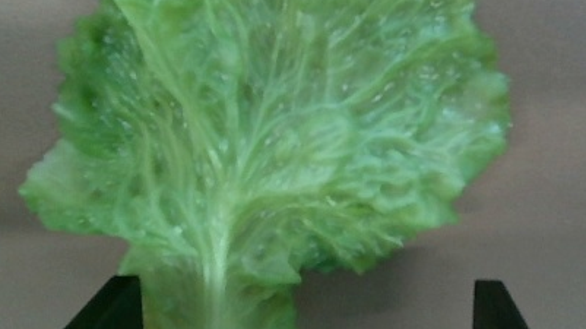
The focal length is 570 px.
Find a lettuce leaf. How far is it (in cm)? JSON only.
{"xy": [268, 158], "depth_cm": 13.7}
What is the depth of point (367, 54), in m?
0.142
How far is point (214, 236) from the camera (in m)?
0.138
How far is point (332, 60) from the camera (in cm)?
14.0
